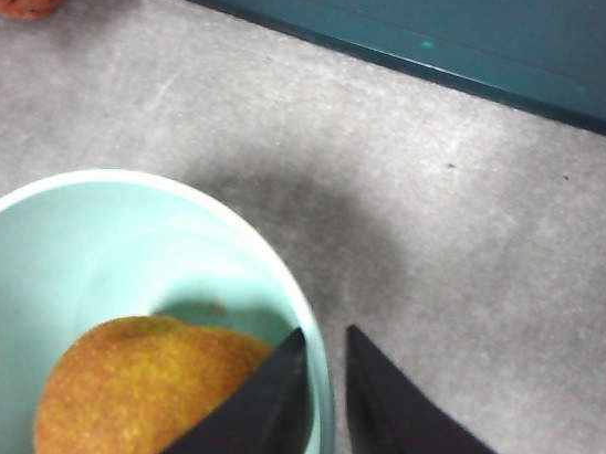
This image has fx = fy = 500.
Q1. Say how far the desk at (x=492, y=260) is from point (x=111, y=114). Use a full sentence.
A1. The 3D distance between the desk at (x=492, y=260) and point (x=111, y=114) comes to 14.9cm.

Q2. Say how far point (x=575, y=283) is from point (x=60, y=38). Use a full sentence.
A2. The 3D distance between point (x=575, y=283) and point (x=60, y=38) comes to 21.1cm.

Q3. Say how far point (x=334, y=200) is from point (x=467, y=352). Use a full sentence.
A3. The 3D distance between point (x=334, y=200) and point (x=467, y=352) comes to 6.4cm.

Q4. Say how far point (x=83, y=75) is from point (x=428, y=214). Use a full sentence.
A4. The 3D distance between point (x=83, y=75) and point (x=428, y=214) comes to 14.5cm.

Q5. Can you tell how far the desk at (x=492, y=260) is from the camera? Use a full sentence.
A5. The z-distance from the camera to the desk at (x=492, y=260) is 15.2cm.

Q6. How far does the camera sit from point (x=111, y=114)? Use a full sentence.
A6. Point (x=111, y=114) lies at roughly 19.6cm from the camera.

